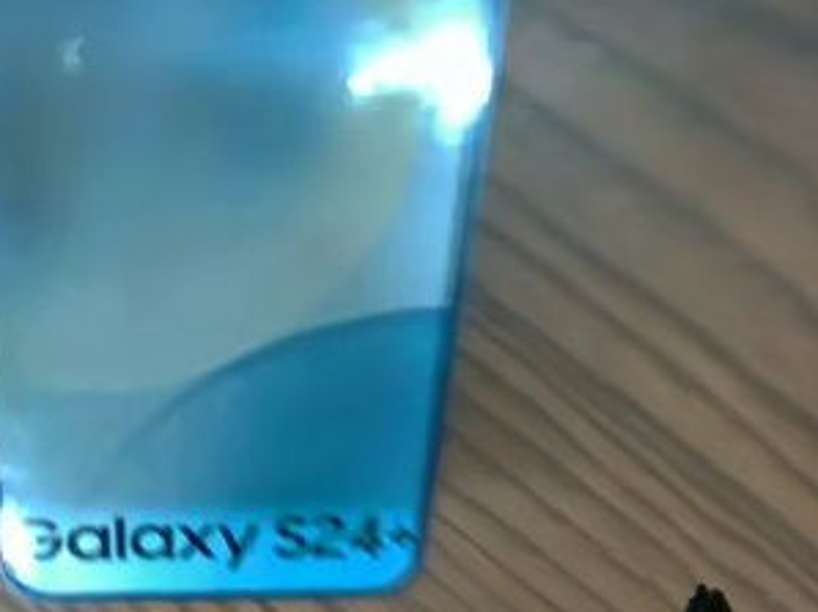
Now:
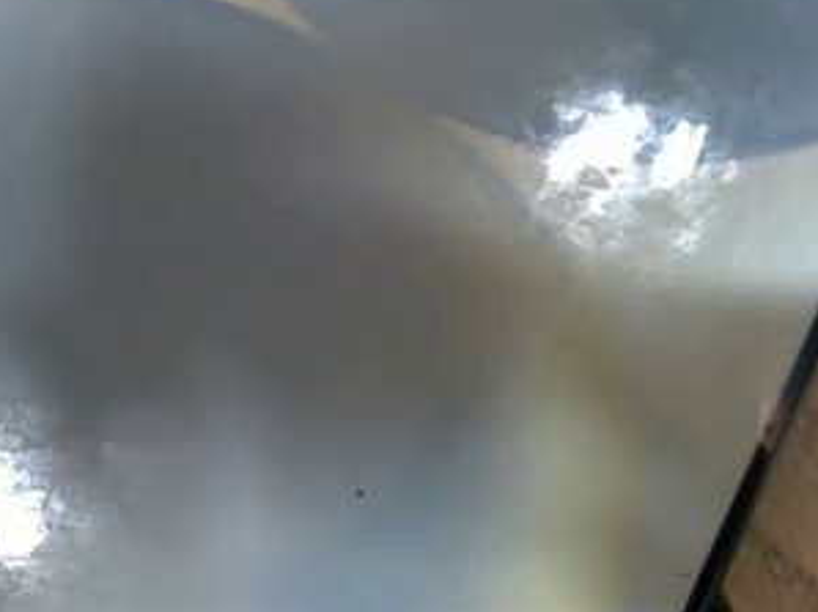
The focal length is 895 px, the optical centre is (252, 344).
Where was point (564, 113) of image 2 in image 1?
out of view
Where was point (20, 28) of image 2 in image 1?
out of view
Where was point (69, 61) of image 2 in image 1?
out of view
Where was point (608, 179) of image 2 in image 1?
out of view
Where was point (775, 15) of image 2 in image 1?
out of view
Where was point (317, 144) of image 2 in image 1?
out of view
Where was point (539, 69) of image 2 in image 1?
out of view
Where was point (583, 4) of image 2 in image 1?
out of view
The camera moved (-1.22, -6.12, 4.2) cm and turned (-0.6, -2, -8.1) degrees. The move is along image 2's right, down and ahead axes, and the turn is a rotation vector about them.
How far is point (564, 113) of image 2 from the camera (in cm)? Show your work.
Same point in image 1: out of view, so can't triangulate
Estimated depth ≈ 7.1 cm
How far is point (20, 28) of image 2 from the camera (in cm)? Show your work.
Same point in image 1: out of view, so can't triangulate
Estimated depth ≈ 6.9 cm
